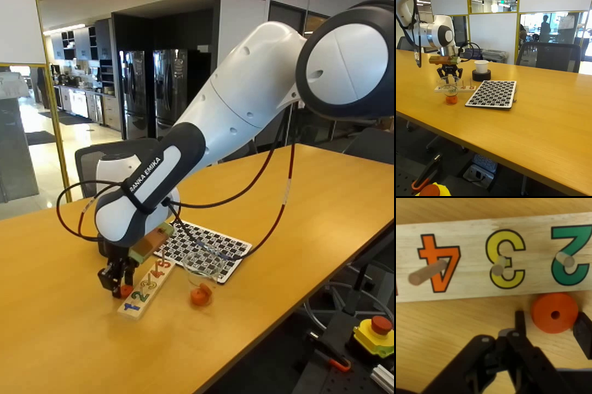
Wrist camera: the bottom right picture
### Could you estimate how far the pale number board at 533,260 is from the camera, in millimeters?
136

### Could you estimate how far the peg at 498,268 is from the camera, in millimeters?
110

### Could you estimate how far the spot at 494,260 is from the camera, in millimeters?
138

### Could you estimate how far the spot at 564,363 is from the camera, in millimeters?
180

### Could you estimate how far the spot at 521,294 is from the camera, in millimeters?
159

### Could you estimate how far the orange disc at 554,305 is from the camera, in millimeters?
149

